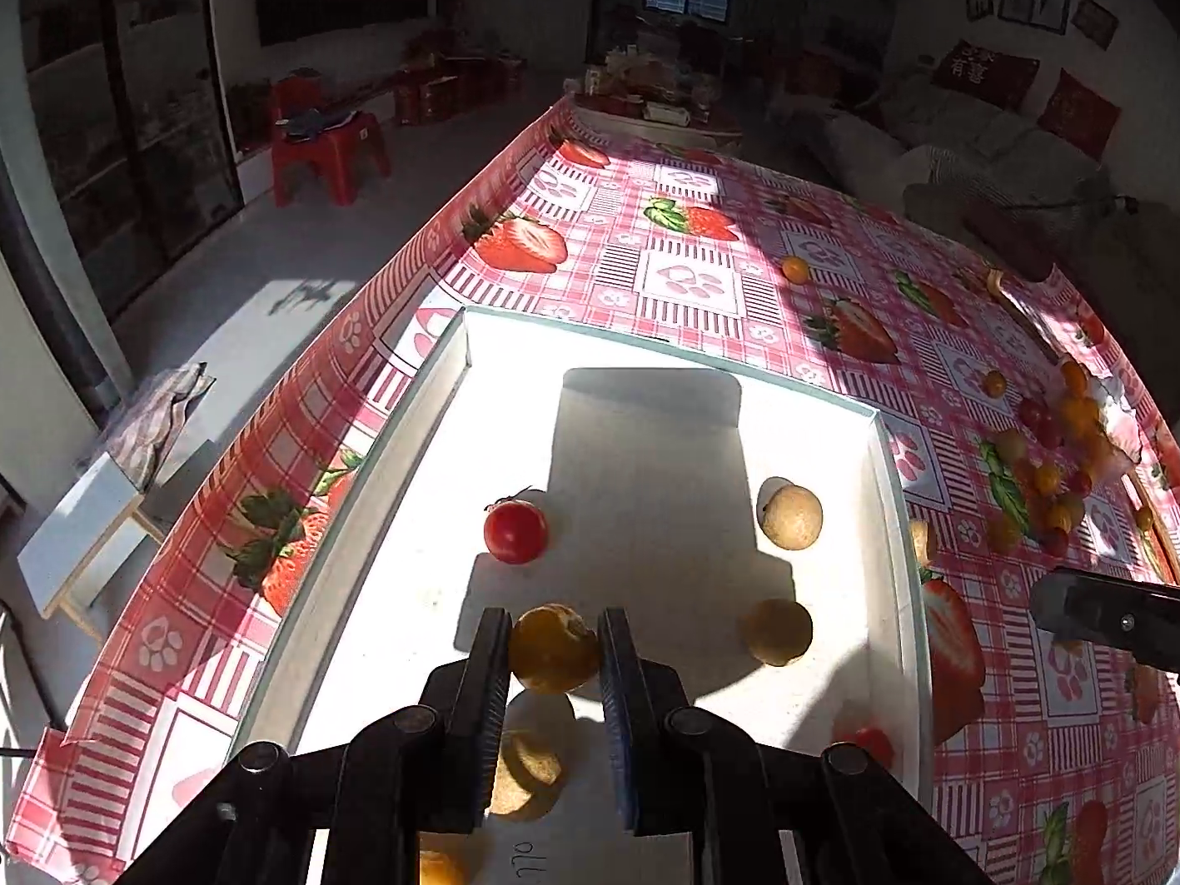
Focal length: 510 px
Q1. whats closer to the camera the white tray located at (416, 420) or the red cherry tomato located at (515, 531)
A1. The red cherry tomato

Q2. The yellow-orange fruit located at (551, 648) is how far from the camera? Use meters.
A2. 0.111 meters

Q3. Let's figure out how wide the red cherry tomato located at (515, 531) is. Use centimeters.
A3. 2.3 centimeters

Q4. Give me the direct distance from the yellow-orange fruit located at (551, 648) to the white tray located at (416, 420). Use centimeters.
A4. 12.6 centimeters

